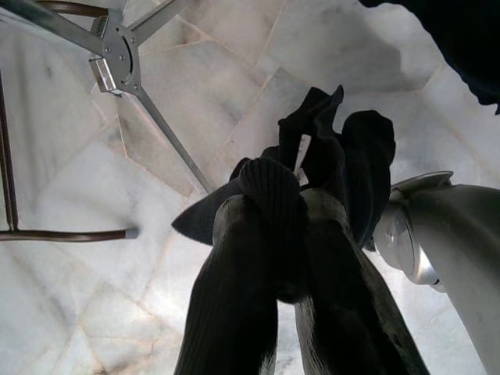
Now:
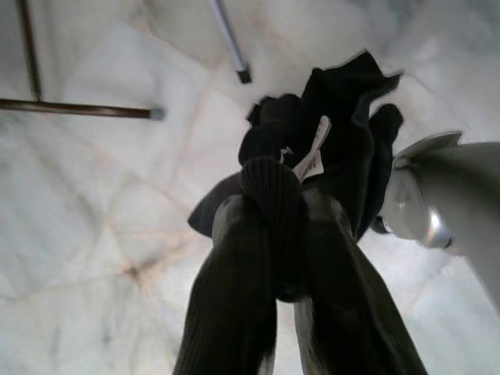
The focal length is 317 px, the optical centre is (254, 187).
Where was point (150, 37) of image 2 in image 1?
[127, 160]
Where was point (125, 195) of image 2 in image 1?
[99, 301]
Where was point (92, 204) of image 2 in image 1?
[65, 307]
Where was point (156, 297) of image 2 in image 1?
out of view
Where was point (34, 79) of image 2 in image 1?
[12, 201]
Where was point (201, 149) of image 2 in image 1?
[173, 267]
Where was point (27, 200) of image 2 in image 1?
out of view
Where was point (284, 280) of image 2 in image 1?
on the gripper
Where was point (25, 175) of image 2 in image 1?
out of view
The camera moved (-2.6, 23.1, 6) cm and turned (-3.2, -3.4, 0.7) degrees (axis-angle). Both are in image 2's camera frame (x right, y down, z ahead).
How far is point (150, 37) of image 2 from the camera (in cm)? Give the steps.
In image 1: (127, 160)
Lens distortion: small
Without the rotation = (127, 160) rotated by (3.2, 3.4, -0.7) degrees = (147, 144)
Disparity in y = 144 - 37 = 107 px
Pixels from centre = 144 - 187 = -43 px
Depth = (focal length * move down - pixels from centre * move ahead) / disparity = (317 * 23.1 - (-43) * 6) / 107 = (7322.7 - (-258)) / 107 = 7580.7 / 107 = 70.8 cm
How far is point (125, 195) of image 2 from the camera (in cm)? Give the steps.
In image 1: (99, 301)
Lens distortion: small
Without the rotation = (99, 301) rotated by (3.2, 3.4, -0.7) degrees = (125, 280)
Disparity in y = 280 - 195 = 85 px
Pixels from centre = 280 - 187 = 93 px
Depth = (focal length * move down - pixels from centre * move ahead) / disparity = (317 * 23.1 - 93 * 6) / 85 = (7322.7 - 558) / 85 = 6764.7 / 85 = 79.6 cm
